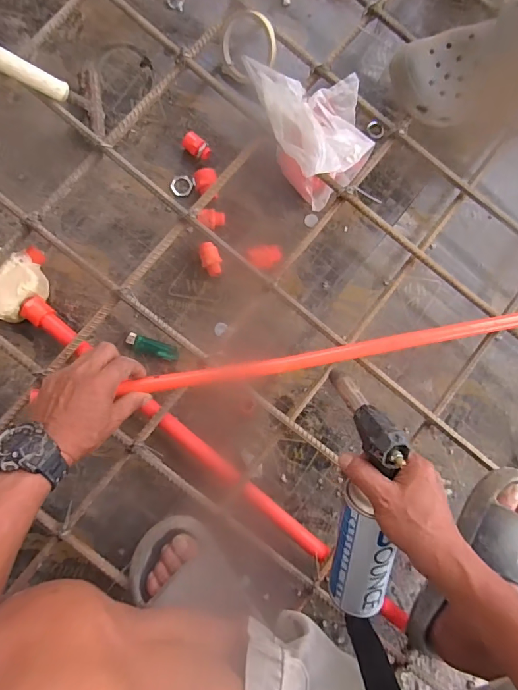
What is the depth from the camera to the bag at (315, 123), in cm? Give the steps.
Opposite edges: (261, 63), (314, 211)
Actual size across the view ~ 23.4 cm
Apparent size = sqrt((314 - 261)**2 + (211 - 63)**2) = 157 px
Focal length ~ 420 px
Distance from the camera = focal length * actual size / apparent size = 420 * 23.4 / 157 = 62.6 cm
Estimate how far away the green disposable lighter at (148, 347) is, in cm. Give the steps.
Opposite edges: (125, 340), (178, 357)
Actual size across the view ~ 8.4 cm
Apparent size = sqrt((178 - 125)**2 + (357 - 340)**2) = 56 px
Distance from the camera = focal length * actual size / apparent size = 420 * 8.4 / 56 = 63.0 cm
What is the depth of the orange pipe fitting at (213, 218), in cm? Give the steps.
Opposite edges: (197, 219), (225, 219)
Actual size across the view ~ 4.3 cm
Apparent size = 225 - 197 = 28 px
Distance from the camera = focal length * actual size / apparent size = 420 * 4.3 / 28 = 64.5 cm
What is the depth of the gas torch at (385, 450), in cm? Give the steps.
Opposite edges: (349, 377), (347, 615)
Actual size across the view ~ 26.6 cm
Apparent size = sqrt((349 - 347)**2 + (615 - 377)**2) = 238 px
Distance from the camera = focal length * actual size / apparent size = 420 * 26.6 / 238 = 46.9 cm
